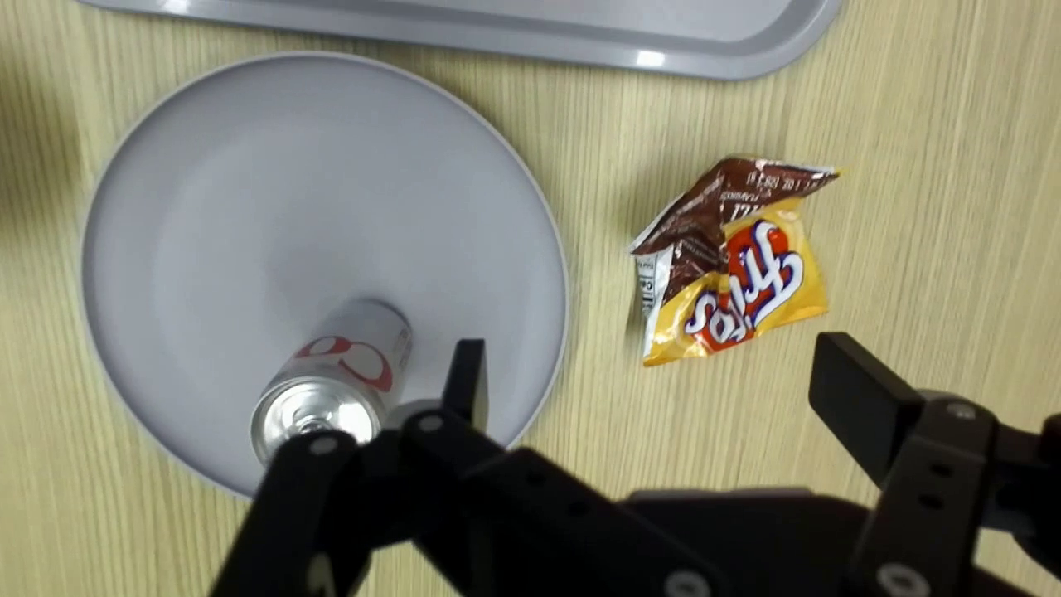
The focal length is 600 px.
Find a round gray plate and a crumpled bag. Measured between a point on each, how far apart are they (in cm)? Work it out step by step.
Round gray plate: pixel (207, 182), depth ≈ 32.5 cm
Crumpled bag: pixel (755, 281), depth ≈ 33.9 cm
Offset in the image plane ≈ 30.4 cm
Depth offset = 33.9 - 32.5 = 1.4 cm
Total distance = sqrt(offset in the image plane^2 + depth offset^2) = sqrt(30.4^2 + 1.4^2) = 30.4 cm
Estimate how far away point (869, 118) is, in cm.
33.9
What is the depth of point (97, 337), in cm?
33.2
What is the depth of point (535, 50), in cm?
30.5
